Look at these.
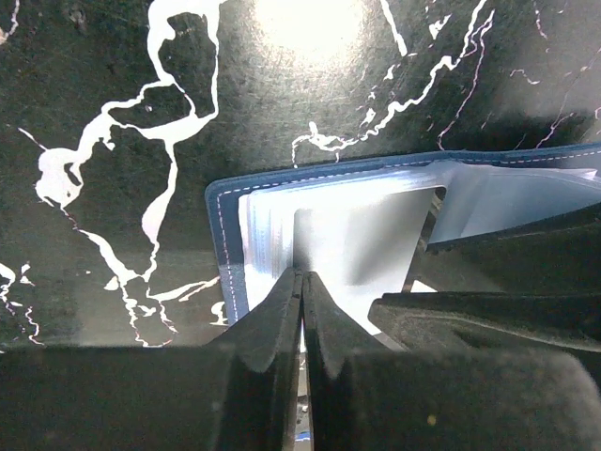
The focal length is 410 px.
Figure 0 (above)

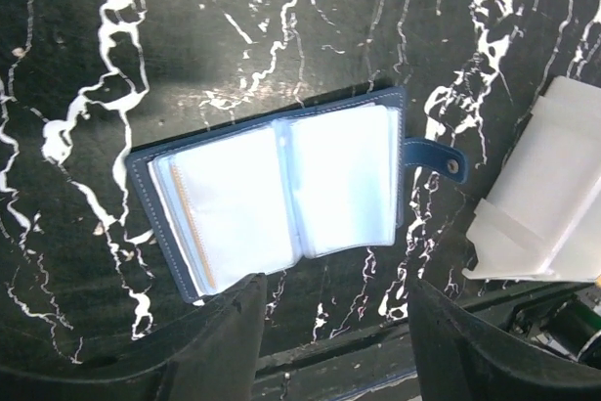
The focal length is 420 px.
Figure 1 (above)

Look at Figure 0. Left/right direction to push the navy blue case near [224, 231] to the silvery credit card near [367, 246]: right.
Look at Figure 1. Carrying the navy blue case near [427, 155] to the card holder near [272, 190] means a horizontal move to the left in the frame.
